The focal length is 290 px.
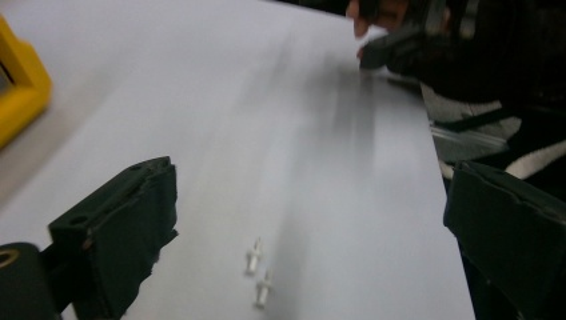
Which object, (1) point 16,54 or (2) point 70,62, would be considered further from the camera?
(2) point 70,62

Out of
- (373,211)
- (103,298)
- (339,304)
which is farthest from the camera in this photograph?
(373,211)

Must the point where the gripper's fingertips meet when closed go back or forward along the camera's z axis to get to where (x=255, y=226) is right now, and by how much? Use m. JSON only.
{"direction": "forward", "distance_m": 0.086}

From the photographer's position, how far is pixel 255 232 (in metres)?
0.196

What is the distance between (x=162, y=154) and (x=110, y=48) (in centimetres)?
15.4

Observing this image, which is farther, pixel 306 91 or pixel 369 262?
pixel 306 91

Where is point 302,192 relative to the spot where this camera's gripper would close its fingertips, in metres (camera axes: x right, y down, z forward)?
(0.005, 0.017, 0.109)

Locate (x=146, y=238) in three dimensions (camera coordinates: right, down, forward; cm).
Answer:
(-3.6, 2.0, 7.6)

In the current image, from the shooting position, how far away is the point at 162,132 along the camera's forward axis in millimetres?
237

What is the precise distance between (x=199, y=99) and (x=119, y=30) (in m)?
0.142

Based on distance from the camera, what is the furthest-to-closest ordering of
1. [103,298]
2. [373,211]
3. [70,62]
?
[70,62]
[373,211]
[103,298]

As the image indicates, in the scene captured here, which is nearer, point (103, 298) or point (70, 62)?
point (103, 298)

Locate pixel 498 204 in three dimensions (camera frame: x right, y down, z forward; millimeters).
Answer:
(55, 11, 74)

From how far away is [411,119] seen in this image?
30.3cm

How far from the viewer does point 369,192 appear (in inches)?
9.20

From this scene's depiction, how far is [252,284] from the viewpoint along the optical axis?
0.574 feet

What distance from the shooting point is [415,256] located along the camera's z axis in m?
0.205

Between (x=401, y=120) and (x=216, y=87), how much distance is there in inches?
7.46

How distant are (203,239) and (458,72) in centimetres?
28.4

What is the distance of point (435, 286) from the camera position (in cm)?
19.4

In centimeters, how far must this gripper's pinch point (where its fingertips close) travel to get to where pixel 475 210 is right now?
5.6

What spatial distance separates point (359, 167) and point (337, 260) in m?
0.088

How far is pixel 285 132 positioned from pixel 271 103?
0.040 metres

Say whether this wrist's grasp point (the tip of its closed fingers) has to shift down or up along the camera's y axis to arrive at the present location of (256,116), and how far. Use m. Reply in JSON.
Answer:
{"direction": "up", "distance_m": 0.048}

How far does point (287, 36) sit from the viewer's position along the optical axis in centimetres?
36.4

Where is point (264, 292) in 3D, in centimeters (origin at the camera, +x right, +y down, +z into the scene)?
(-1.1, 7.9, 17.3)

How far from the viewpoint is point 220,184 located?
0.215 meters
